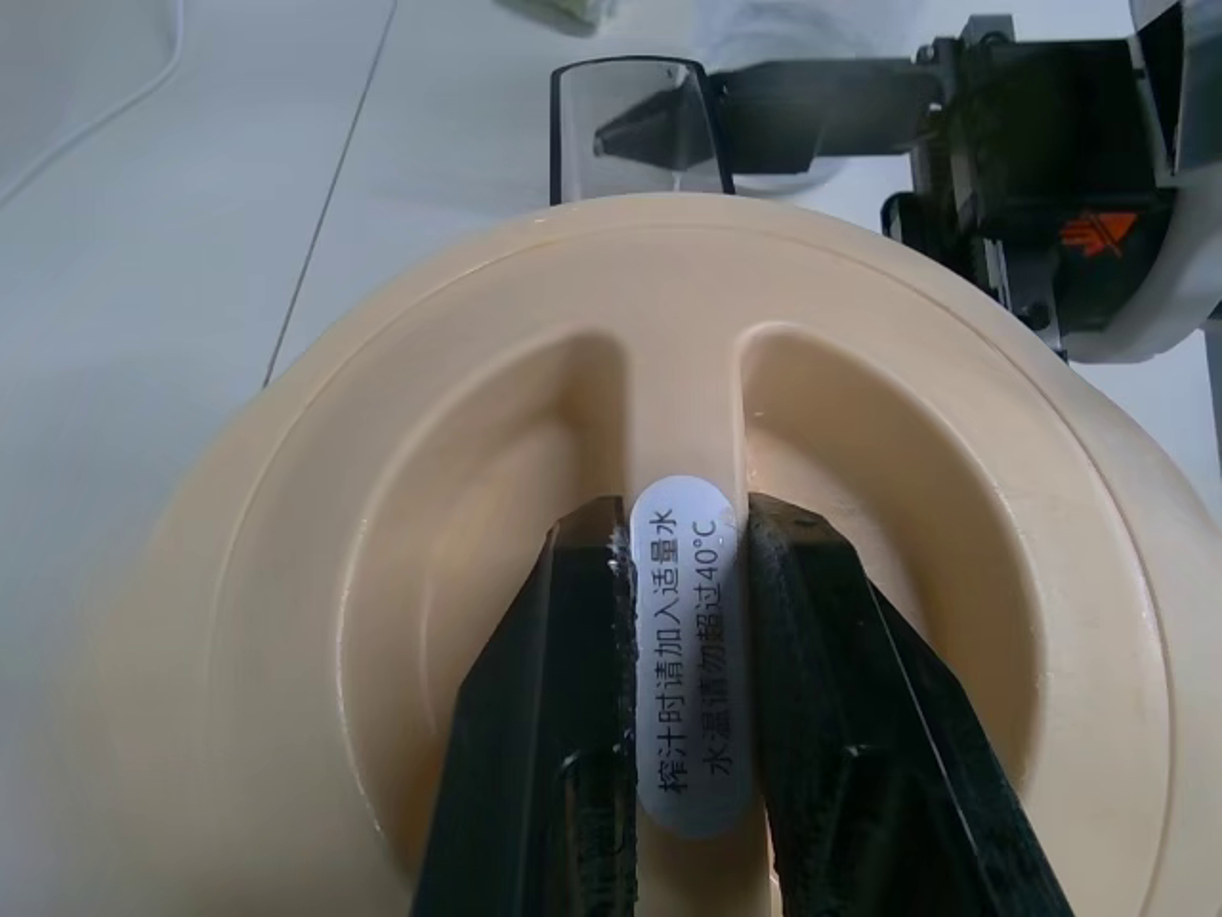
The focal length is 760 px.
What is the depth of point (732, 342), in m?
0.108
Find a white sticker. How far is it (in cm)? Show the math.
Location: (682, 661)
Edges: (682, 476), (697, 836)
Apparent size = √((697 − 682)² + (836 − 476)²) = 360 px
Physical size ≈ 4.1 cm
Distance from the camera = focal length × physical size / apparent size = 760 × 4.1 / 360 = 8.7 cm
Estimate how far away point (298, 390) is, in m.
0.104
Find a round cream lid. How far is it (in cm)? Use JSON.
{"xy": [382, 629], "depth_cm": 9.8}
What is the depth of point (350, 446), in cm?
10.1
